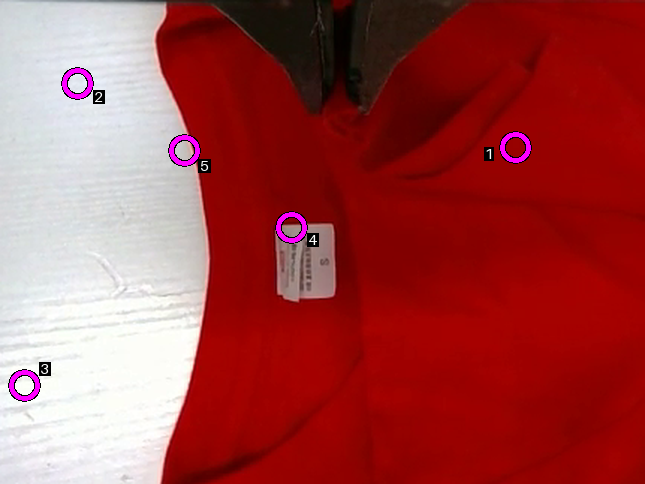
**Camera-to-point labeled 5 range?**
Approximately 21.6 centimetres.

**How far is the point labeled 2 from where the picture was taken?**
Roughly 21.4 centimetres from the viewpoint.

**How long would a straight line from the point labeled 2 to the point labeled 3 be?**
About 11.0 centimetres.

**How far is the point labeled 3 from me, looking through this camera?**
The camera is 20.1 centimetres from the point labeled 3.

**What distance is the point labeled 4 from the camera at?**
19.8 centimetres from the camera.

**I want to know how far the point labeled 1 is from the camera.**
I'd estimate 21.1 centimetres.

